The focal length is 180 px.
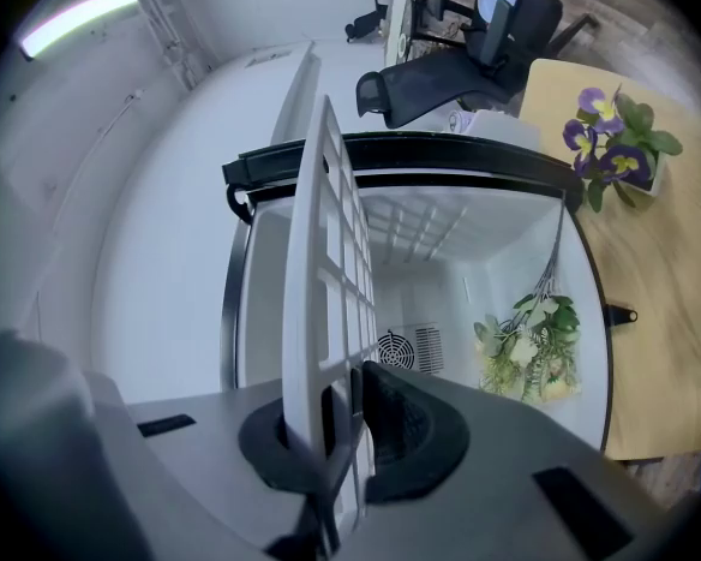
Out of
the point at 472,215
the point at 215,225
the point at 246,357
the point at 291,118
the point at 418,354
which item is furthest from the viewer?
the point at 291,118

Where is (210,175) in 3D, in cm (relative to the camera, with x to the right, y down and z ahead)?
(-77.1, -56.6, 77.7)

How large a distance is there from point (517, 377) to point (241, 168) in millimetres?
454

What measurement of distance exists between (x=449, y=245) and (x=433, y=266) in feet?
0.257

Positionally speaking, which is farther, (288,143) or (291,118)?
(291,118)

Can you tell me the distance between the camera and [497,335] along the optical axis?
22.4 cm

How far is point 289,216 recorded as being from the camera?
20.3 centimetres

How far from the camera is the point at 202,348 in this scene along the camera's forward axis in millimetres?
612

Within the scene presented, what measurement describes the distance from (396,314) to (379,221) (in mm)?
195

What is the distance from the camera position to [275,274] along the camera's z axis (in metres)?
0.197

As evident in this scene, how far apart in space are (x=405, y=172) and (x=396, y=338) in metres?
0.283

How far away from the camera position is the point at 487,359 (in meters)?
0.221

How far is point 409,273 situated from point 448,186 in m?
0.210

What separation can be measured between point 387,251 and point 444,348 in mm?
228

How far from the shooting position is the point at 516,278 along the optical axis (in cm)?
27.2

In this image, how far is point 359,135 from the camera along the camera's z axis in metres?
0.151

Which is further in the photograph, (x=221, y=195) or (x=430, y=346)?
(x=221, y=195)

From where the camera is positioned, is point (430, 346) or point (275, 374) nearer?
point (275, 374)

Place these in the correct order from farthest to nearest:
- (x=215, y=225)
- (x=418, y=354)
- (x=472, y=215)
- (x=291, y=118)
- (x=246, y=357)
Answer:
(x=291, y=118) → (x=215, y=225) → (x=418, y=354) → (x=472, y=215) → (x=246, y=357)

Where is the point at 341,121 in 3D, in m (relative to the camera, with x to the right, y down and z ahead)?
(-0.067, -0.993, 0.923)

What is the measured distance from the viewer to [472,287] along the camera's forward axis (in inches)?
13.85

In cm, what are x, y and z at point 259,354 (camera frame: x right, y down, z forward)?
(-8.8, 7.2, 16.0)

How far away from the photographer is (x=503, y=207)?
19.0cm
